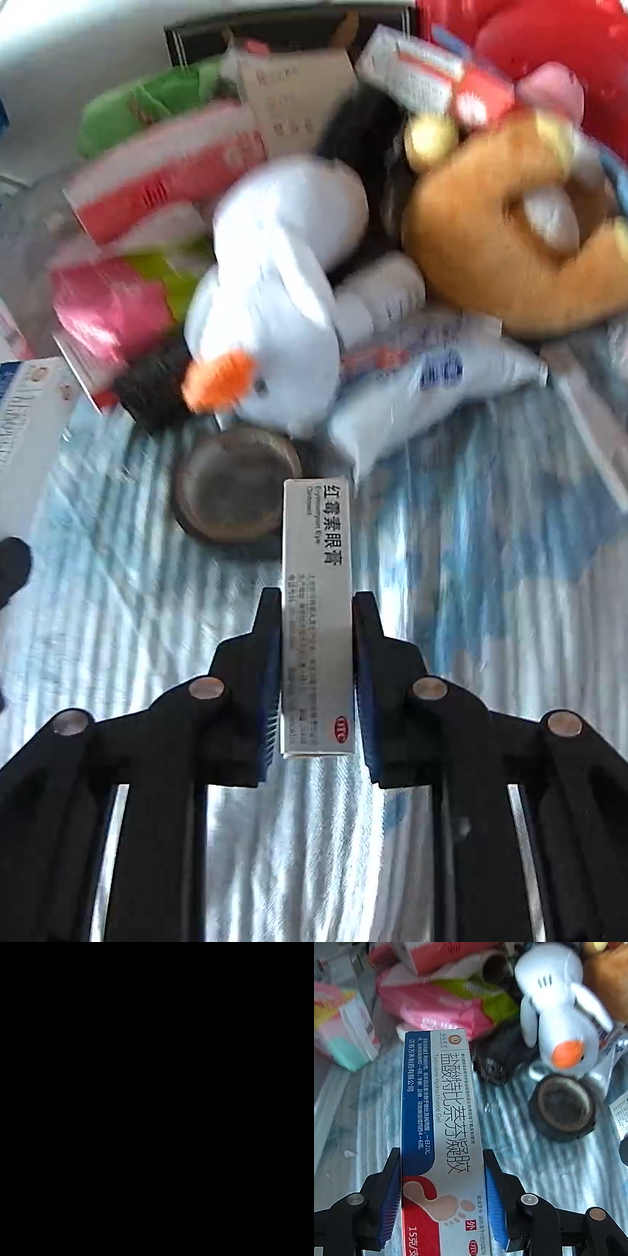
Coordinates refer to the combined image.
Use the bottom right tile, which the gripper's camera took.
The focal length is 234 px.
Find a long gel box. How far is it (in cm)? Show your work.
Pixel: (438, 1138)
Opposite edges: (400, 1150), (481, 1146)
Span in pixels = √((481 - 400)² + (1150 - 1146)²) = 81 px
Real span ≈ 3.7 cm
Depth = focal length · real span / span in pixels = 234 · 3.7 / 81 = 10.7 cm
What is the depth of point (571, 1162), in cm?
15.5
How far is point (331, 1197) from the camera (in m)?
0.157
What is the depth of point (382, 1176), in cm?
8.8
